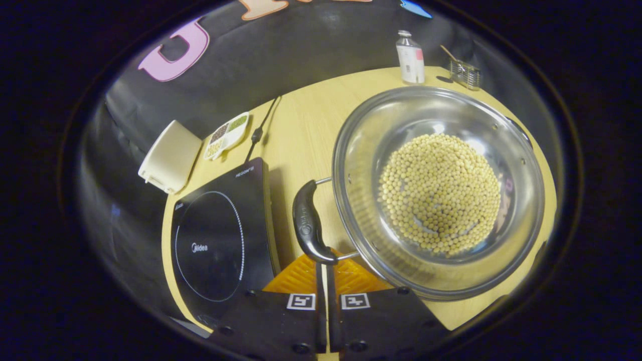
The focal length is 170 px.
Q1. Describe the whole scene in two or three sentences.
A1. A fisheye view looks down on a light wooden table, where a two-jawed gripper is at the black handle of a shiny metal pan holding many small, round, pale yellow beans or similar pieces. A black cooktop sits to the left, with a white container and a divided tray of small items behind it. A white bottle and a small dark holder stand at the far side, in front of a black backdrop with colourful shapes.

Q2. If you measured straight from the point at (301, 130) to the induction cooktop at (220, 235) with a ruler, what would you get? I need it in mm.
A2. about 252 mm

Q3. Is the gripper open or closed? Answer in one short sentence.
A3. The gripper is nearly closed, with its jaws close together at the handle.

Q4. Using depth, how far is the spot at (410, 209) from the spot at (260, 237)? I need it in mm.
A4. about 170 mm

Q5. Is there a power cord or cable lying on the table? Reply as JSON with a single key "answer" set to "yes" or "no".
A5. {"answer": "yes"}

